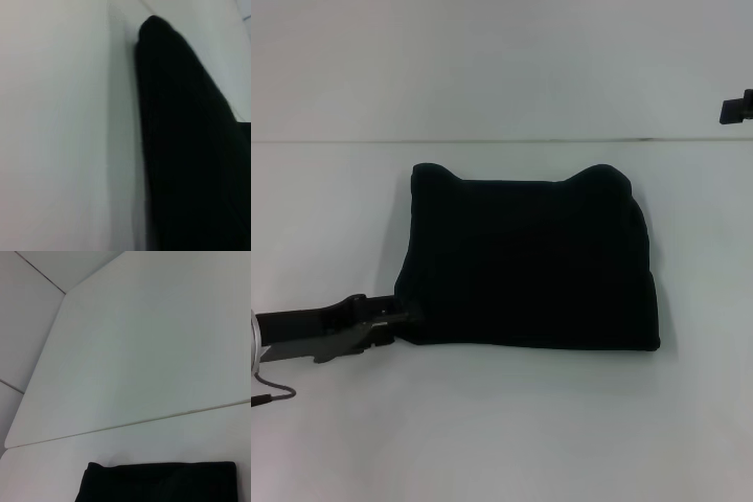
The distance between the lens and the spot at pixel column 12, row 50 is 163 millimeters.
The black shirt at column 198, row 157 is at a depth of 211 millimeters.
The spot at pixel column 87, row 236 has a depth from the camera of 162 millimeters.
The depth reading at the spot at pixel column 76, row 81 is 199 millimeters.
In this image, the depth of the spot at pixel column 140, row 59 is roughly 274 millimeters.
